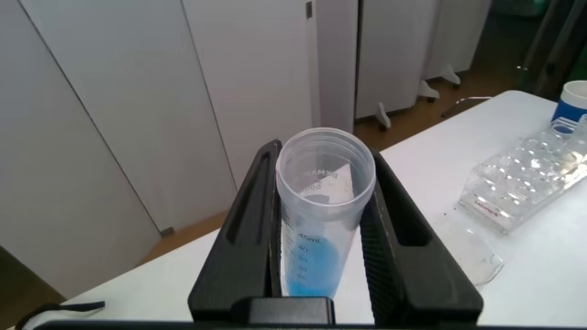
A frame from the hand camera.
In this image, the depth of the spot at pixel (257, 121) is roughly 113 cm.
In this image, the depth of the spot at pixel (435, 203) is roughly 48 cm.
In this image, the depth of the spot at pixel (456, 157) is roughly 56 cm.
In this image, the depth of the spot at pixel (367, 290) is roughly 38 cm.
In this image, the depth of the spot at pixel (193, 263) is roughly 44 cm.
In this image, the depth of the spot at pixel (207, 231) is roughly 138 cm.
